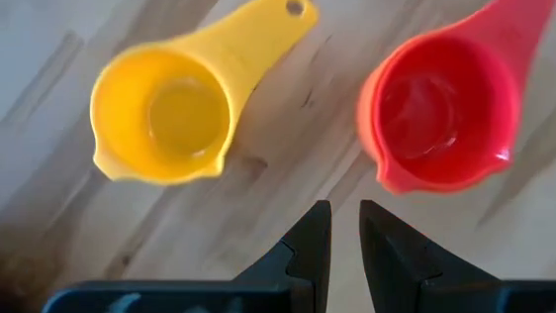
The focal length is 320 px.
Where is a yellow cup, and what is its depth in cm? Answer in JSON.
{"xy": [172, 89], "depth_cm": 19.8}
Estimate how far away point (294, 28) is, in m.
0.18
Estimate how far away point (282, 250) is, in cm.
6.9
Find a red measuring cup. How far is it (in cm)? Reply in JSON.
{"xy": [438, 112], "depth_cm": 21.5}
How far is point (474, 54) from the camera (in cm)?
16.8
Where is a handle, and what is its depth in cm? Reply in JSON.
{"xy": [505, 27], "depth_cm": 16.5}
